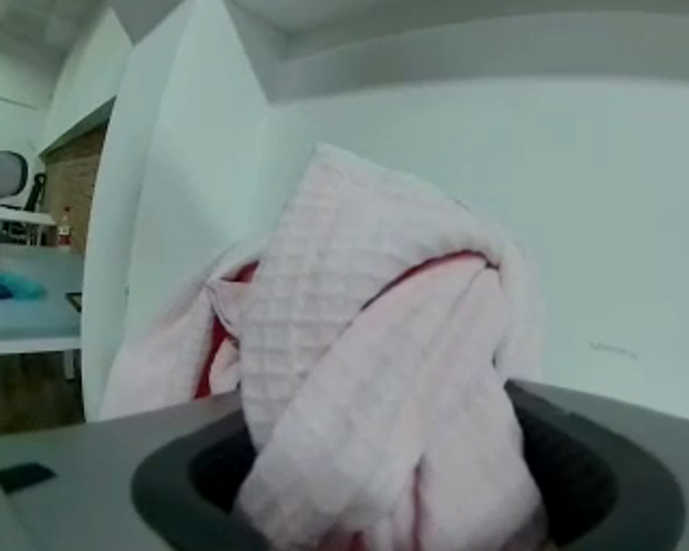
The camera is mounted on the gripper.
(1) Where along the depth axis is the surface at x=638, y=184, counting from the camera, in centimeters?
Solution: 23.0 cm
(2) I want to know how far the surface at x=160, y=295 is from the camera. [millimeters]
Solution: 500 mm
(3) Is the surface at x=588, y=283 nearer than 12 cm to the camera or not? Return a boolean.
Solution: false
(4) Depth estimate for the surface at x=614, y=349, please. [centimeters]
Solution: 25.2 cm
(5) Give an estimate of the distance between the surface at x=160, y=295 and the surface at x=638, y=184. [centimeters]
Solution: 64.9 cm
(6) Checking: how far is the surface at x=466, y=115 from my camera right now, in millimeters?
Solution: 339 mm
